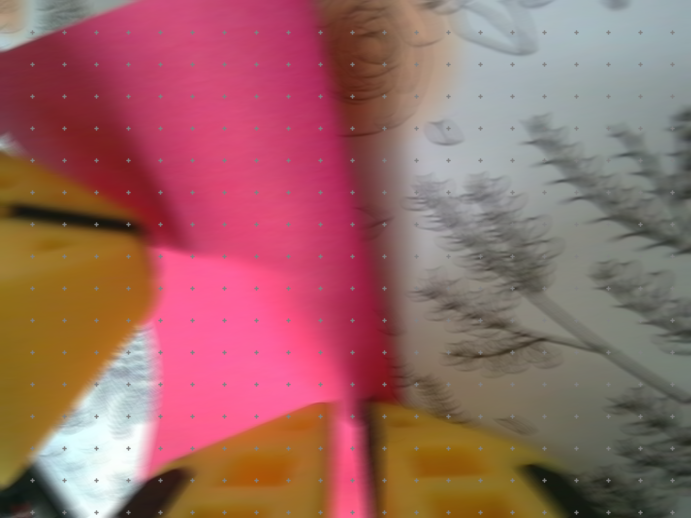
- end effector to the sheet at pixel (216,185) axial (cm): 1.3
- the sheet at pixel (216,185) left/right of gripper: left
